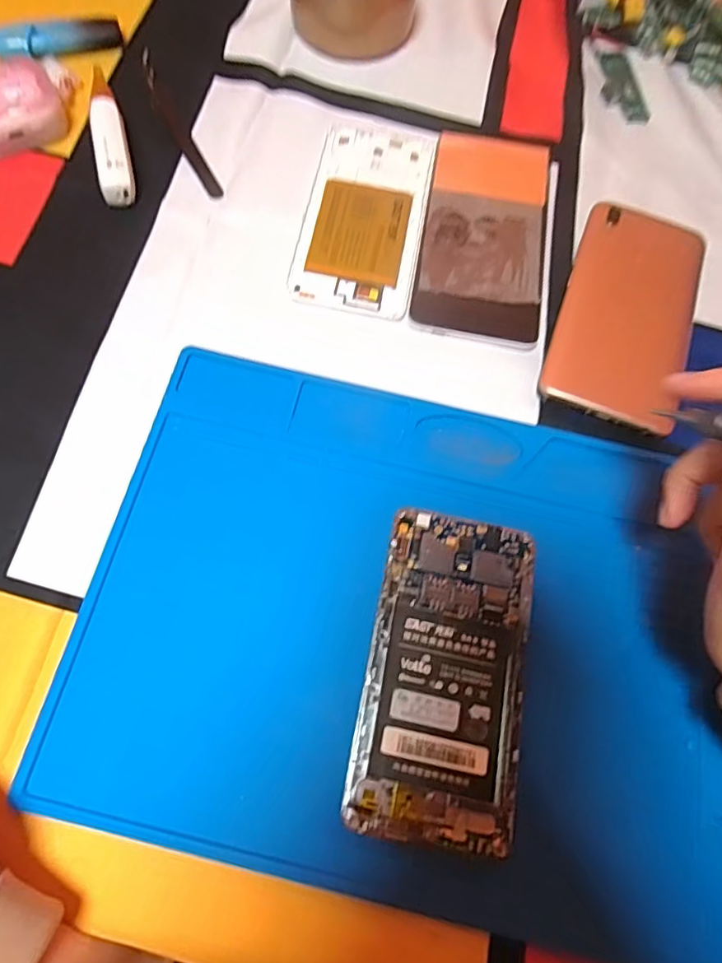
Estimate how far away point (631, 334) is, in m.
0.324
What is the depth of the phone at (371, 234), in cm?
34.7
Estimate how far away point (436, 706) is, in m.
0.252
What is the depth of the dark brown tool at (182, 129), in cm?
36.1
